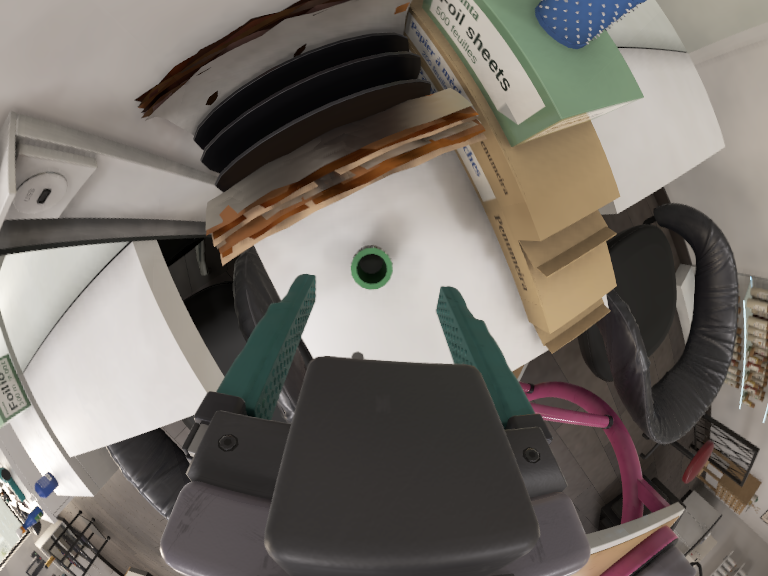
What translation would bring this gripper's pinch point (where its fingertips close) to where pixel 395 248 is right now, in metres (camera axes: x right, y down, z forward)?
(0.014, -0.039, 0.099)

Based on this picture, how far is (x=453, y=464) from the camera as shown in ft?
0.103

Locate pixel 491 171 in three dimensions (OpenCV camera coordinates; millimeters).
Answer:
(84, -91, 207)

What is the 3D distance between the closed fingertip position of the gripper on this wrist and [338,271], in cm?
10.8

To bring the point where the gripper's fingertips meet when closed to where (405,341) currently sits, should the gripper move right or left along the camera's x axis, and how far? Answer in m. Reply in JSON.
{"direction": "right", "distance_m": 0.025}

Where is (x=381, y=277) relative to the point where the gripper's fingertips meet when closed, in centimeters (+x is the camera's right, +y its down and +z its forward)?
(0.2, -1.1, 5.3)

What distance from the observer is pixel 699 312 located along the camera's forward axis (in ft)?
1.847

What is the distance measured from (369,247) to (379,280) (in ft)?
0.097

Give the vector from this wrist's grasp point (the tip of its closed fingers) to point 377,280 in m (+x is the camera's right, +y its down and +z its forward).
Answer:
(-0.001, -0.009, 0.052)

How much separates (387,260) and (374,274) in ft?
0.182

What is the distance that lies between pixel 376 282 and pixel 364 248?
0.095ft

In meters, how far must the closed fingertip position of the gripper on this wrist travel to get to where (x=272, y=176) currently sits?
0.099

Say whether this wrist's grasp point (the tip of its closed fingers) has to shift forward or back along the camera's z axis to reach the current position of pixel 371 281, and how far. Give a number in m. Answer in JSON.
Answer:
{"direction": "forward", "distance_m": 0.053}

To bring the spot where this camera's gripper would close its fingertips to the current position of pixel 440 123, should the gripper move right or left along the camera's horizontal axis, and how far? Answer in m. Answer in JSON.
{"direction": "right", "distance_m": 0.039}

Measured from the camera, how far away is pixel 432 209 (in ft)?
0.862

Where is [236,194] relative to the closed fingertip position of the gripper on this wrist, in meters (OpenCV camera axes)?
(-0.092, -0.064, 0.000)

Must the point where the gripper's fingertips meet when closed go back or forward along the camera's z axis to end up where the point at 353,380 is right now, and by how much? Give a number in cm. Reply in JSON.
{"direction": "back", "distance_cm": 12.4}

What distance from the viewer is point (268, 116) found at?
179 millimetres

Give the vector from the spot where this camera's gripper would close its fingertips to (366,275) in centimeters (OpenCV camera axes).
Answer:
(-1.1, -1.4, 8.1)

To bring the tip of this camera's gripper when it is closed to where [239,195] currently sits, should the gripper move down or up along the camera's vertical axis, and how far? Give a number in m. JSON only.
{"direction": "up", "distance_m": 0.063}
